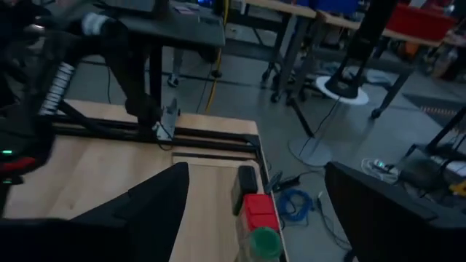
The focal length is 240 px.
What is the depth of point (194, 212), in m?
0.44
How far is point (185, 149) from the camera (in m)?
0.77
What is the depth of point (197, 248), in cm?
39.0
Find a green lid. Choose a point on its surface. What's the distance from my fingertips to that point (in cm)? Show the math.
Where the fingertips would meet: pixel (258, 172), depth: about 10.9 cm
Green lid: pixel (266, 244), depth: about 31.0 cm
Forward = object depth - fingertip depth = 31.0 - 10.9 = 20.1 cm
Right of the fingertips: about 2.9 cm
Down from the fingertips: about 13.0 cm
Total distance = sqrt(forward^2 + right^2 + down^2) = sqrt(20.1^2 + 2.9^2 + 13.0^2) = 24.1 cm
